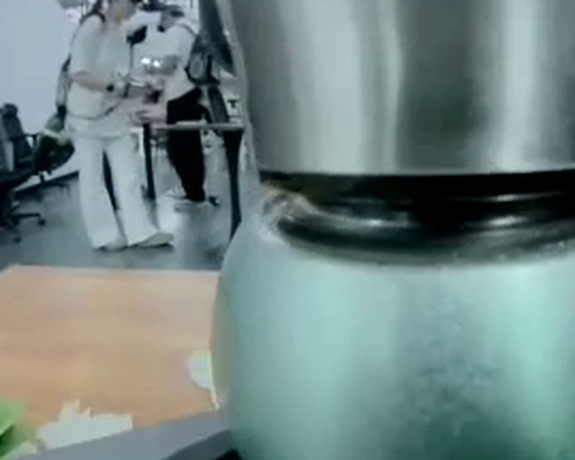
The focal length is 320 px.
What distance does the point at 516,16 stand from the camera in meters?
0.03

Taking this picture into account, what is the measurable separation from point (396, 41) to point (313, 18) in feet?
0.04

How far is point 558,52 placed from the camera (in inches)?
1.19

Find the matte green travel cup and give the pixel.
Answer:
(439,386)

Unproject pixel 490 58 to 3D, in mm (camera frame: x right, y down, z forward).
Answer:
(23, -23, 32)

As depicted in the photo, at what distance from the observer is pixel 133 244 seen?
2.13 m

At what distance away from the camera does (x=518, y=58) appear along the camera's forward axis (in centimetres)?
3.2

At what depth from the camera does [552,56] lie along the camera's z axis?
31mm

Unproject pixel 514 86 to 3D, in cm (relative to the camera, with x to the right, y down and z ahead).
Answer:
(2.8, -2.0, 3.3)

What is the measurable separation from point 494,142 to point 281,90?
0.111ft

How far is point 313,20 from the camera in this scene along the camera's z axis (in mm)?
44

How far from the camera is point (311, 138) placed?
0.160ft

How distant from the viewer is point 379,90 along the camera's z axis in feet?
0.13
